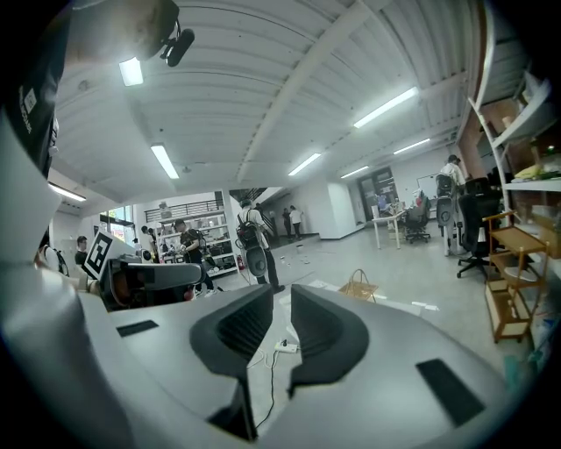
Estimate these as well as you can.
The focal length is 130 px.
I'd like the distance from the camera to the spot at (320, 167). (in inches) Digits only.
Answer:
180.5
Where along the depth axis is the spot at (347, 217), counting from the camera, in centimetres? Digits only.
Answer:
546.7
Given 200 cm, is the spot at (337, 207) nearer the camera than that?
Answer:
no
